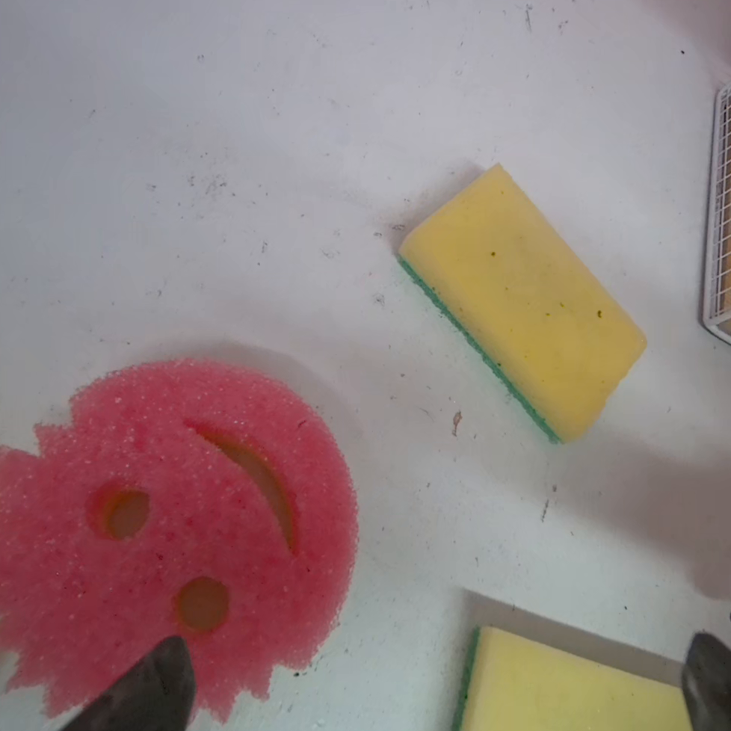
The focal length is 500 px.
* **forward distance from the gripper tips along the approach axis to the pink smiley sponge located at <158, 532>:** 2 in
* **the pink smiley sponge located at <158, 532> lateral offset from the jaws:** 3 in left
